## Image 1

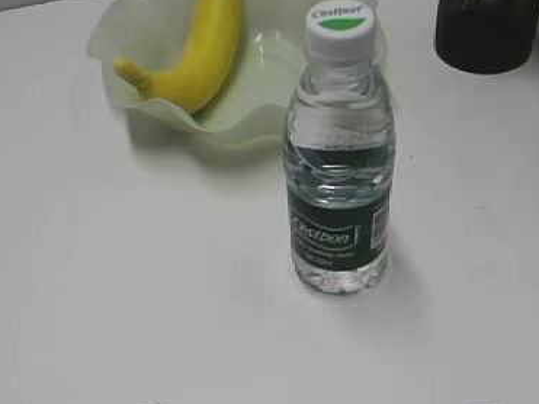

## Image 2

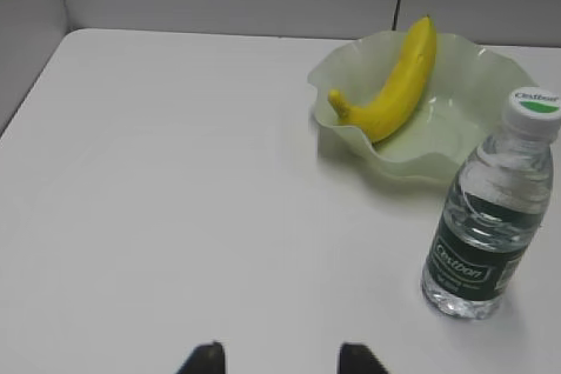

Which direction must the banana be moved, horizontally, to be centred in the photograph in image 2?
Left.
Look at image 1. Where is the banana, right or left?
Left.
